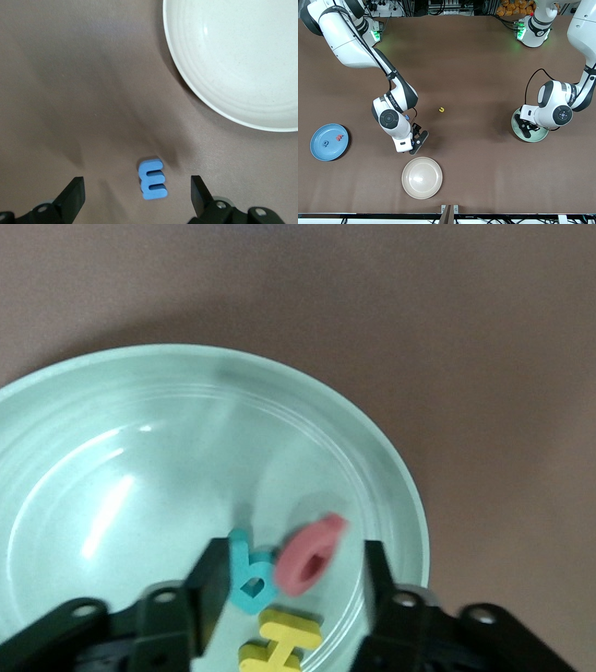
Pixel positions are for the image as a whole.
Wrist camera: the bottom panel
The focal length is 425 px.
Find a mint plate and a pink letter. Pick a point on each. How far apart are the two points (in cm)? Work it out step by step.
Mint plate: at (102, 464), depth ≈ 16.2 cm
Pink letter: at (312, 552), depth ≈ 17.4 cm
Difference in the image plane ≈ 8.9 cm
Depth difference = 17.4 - 16.2 = 1.2 cm
Distance = √(difference in the image plane² + depth difference²) = √(8.9² + 1.2²) = 9.0 cm
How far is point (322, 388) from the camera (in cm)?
14.9
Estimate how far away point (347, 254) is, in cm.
16.9
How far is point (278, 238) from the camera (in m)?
0.162
